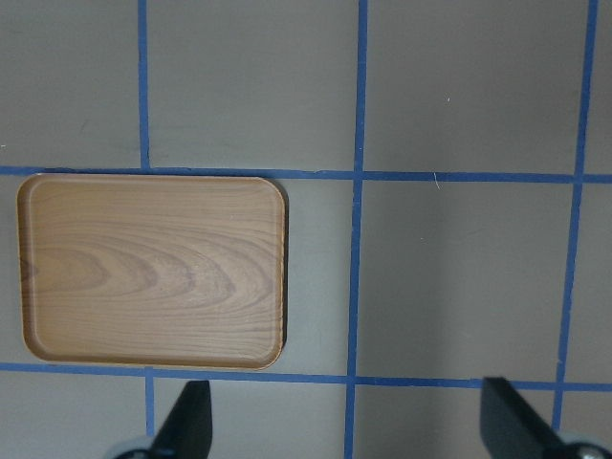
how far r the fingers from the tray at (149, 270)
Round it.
41 cm.
